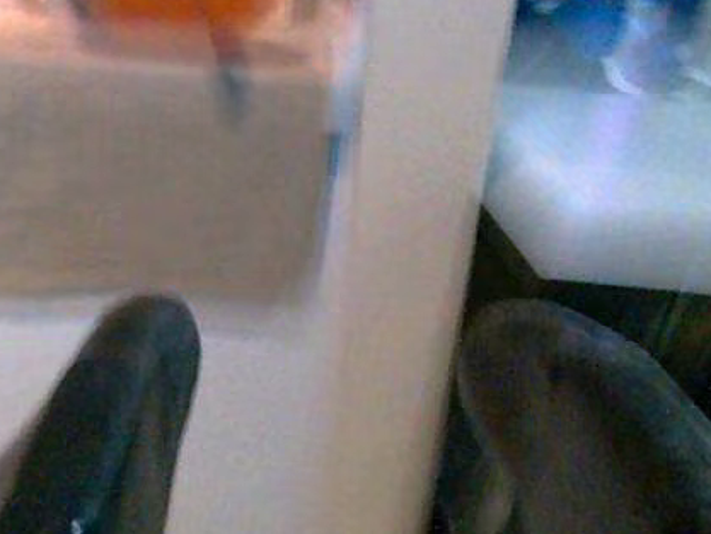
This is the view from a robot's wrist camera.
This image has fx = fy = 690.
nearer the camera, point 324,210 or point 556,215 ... Point 556,215.
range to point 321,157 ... 0.471 m.
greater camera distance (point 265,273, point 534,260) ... Point 265,273.
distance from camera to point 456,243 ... 0.514 m.
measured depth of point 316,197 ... 0.487 m.
